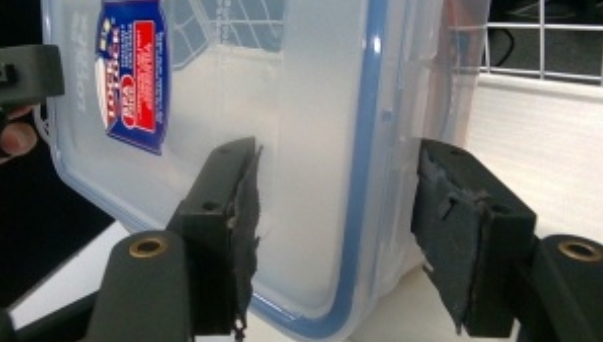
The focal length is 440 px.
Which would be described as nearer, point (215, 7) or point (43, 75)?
point (215, 7)

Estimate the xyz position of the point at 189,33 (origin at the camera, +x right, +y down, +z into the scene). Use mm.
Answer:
(-36, -44, 140)

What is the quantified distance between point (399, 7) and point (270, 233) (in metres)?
0.060

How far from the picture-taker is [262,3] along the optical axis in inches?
3.96

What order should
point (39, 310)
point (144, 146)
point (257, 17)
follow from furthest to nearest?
1. point (39, 310)
2. point (144, 146)
3. point (257, 17)

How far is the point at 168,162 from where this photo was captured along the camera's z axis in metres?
0.168

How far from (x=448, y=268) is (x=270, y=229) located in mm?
43

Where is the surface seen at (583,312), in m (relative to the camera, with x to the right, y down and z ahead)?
(0.037, 0.018, 0.058)

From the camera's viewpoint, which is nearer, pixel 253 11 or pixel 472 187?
pixel 472 187

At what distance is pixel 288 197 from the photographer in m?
0.103

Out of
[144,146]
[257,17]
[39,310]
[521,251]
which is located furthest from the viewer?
[39,310]

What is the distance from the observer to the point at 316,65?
0.094 m

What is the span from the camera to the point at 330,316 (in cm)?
9.9

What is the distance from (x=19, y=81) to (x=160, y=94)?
0.081 m

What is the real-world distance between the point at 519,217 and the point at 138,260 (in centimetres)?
6.0

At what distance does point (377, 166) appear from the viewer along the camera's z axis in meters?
0.088

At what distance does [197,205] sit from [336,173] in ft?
0.103

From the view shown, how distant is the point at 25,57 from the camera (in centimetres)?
19.2

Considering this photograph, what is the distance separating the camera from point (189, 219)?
7.0cm

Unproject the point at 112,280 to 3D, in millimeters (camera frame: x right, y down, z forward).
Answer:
(-26, 15, 60)

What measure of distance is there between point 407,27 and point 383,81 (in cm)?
1.1

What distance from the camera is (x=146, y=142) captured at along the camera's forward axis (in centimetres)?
17.7

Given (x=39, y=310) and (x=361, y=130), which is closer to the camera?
(x=361, y=130)
